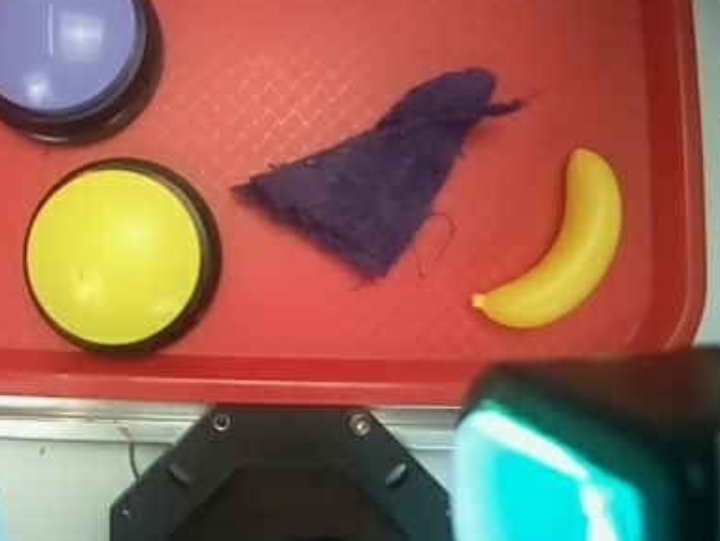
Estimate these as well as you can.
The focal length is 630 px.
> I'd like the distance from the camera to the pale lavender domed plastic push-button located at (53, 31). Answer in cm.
approx. 22.8cm
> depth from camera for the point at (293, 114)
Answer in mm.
approx. 283mm
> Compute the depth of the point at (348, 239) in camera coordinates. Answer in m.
approx. 0.282m
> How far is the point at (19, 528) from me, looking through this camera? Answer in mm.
approx. 258mm
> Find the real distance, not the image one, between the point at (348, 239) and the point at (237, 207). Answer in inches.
approx. 2.0in
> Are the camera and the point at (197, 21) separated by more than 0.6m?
nope
